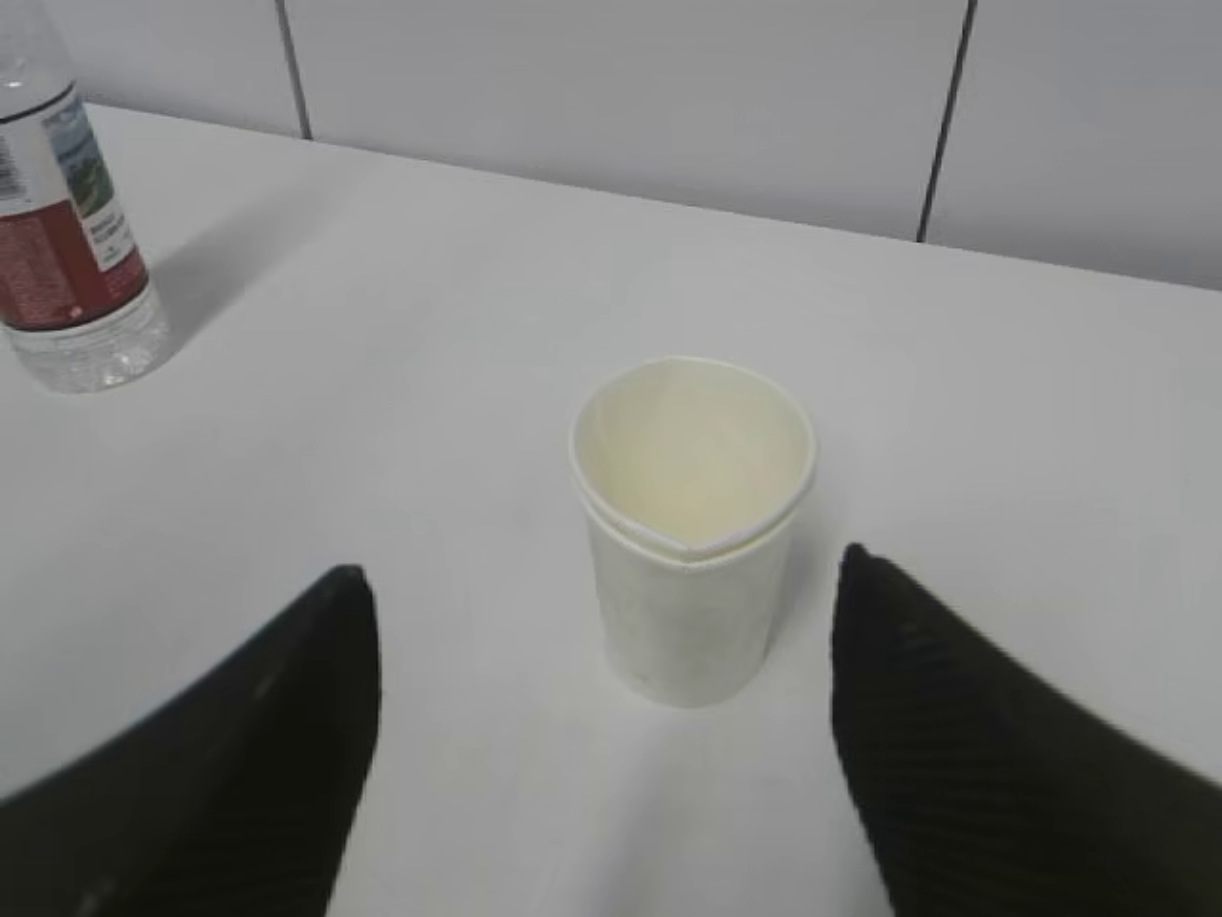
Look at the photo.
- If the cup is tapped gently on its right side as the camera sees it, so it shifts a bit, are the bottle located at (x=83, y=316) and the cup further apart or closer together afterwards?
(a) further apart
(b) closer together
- b
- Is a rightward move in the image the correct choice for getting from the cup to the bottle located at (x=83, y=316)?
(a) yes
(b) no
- b
